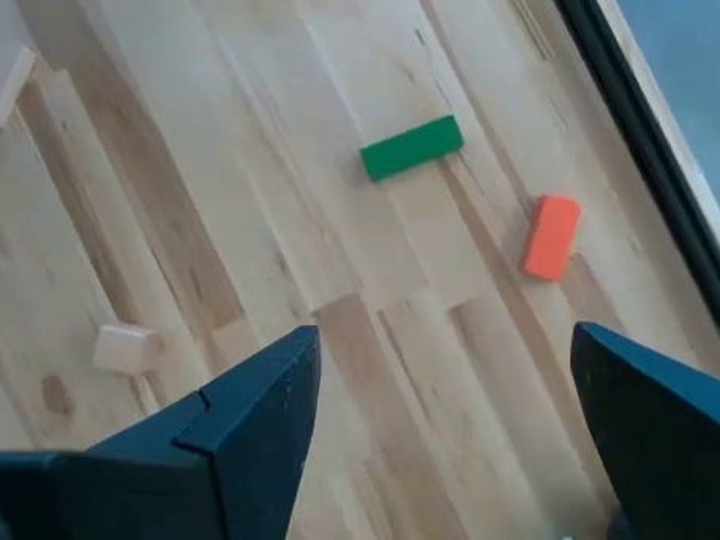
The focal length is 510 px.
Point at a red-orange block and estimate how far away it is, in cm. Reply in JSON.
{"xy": [556, 218], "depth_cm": 38.0}
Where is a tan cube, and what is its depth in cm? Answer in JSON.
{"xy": [128, 345], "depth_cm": 35.4}
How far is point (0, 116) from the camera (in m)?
0.375
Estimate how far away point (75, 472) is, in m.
0.038
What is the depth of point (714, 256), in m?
0.388
